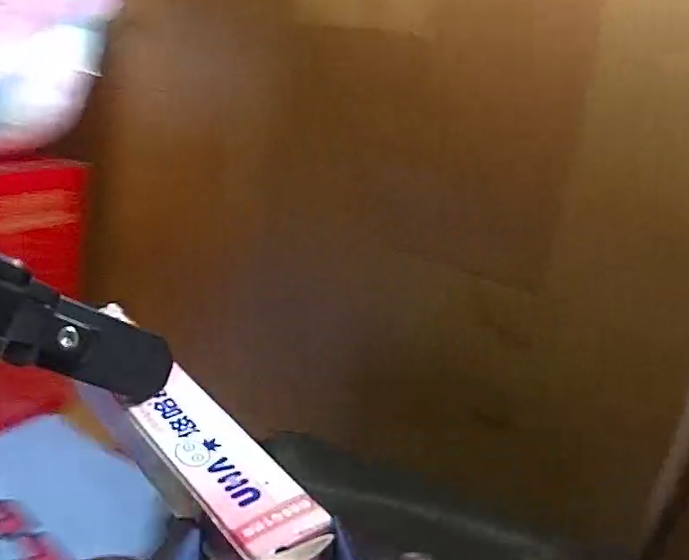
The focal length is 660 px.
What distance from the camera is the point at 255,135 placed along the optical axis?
0.407 meters

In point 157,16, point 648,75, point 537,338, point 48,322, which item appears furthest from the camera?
point 157,16

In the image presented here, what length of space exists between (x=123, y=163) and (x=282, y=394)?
0.202m

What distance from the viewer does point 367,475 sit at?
358 mm

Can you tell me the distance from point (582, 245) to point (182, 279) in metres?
0.266

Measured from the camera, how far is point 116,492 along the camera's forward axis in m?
0.403

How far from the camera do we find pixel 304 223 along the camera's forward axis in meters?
0.399

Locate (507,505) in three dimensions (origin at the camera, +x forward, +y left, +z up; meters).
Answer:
(0.369, -0.098, -0.128)

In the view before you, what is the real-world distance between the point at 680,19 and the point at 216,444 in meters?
0.290

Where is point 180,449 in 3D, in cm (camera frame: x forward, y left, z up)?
(14.9, 3.8, -3.9)

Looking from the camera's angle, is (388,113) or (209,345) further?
(209,345)

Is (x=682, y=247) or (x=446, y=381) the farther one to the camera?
(x=446, y=381)

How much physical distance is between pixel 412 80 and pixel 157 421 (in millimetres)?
255

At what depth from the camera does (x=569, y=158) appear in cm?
31.6

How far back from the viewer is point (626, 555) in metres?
0.337

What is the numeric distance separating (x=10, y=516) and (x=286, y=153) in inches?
10.83

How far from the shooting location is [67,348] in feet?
0.477

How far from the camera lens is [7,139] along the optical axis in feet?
1.306

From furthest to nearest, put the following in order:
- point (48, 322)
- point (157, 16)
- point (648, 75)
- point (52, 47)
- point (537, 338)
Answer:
point (157, 16) > point (52, 47) > point (537, 338) > point (648, 75) > point (48, 322)

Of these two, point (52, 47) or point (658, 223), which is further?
point (52, 47)

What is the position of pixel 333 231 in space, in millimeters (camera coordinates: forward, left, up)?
(391, 6, 28)

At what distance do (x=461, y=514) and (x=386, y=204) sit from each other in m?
0.174

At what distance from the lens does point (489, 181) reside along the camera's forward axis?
0.338m
